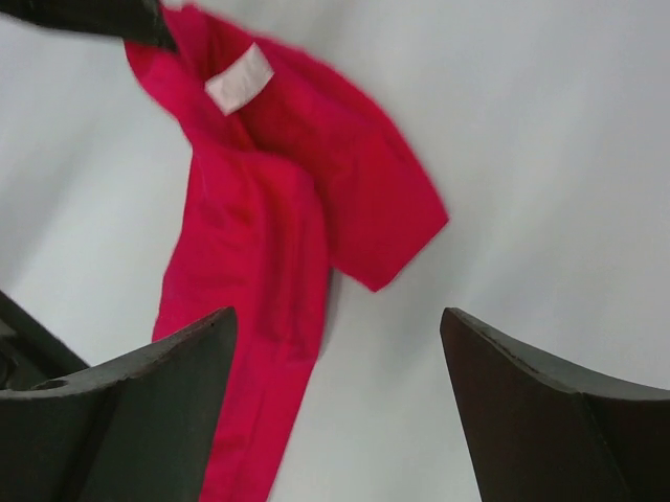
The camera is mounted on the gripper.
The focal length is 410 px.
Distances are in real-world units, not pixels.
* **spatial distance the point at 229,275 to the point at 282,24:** 246 mm
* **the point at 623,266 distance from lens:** 288 mm
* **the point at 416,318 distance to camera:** 324 mm
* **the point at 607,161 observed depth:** 297 mm
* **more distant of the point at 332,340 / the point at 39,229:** the point at 39,229
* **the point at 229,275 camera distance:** 353 mm
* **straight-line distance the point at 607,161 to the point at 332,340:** 252 mm
